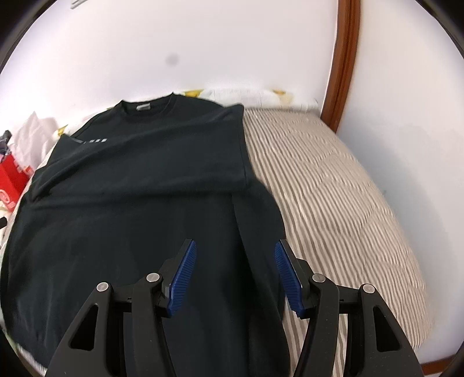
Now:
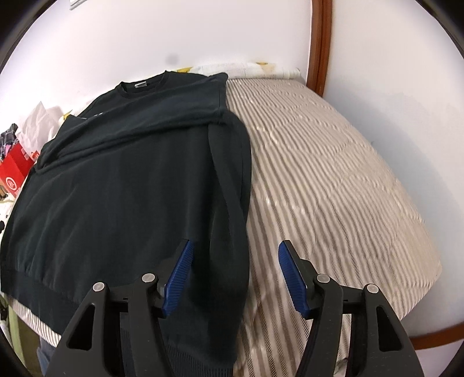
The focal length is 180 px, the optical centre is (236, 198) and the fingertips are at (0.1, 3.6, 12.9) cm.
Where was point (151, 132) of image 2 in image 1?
[162, 194]
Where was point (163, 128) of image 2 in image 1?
[177, 191]
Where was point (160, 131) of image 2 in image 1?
[173, 195]
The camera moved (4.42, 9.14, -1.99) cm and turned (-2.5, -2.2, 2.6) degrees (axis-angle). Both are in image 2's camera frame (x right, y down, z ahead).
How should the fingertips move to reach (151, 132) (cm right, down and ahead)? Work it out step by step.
In image 1: (162, 194)
Lens distortion: too large to triangulate
Depth: about 23.4 cm
Right of the camera: about -12.7 cm
Down from the camera: about -9.9 cm
Offset = (right, down, depth) - fingertips = (-12.7, -9.9, 23.4) - (0.1, 3.6, 12.9) = (-12.8, -13.5, 10.5) cm
Between the fingers? no
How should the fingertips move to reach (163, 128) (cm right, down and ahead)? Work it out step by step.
In image 1: (177, 191)
Lens distortion: too large to triangulate
Depth: about 23.6 cm
Right of the camera: about -10.8 cm
Down from the camera: about -10.5 cm
Offset = (right, down, depth) - fingertips = (-10.8, -10.5, 23.6) - (0.1, 3.6, 12.9) = (-10.9, -14.1, 10.7) cm
Between the fingers? no
